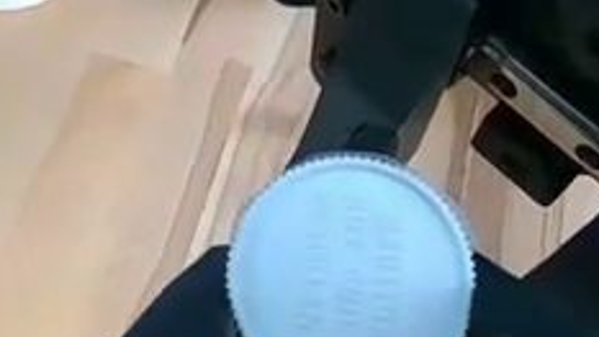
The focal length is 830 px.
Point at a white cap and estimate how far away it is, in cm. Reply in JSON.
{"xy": [353, 284], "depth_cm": 8.6}
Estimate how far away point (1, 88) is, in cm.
45.3
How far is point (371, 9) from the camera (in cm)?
14.6
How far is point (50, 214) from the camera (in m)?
0.421
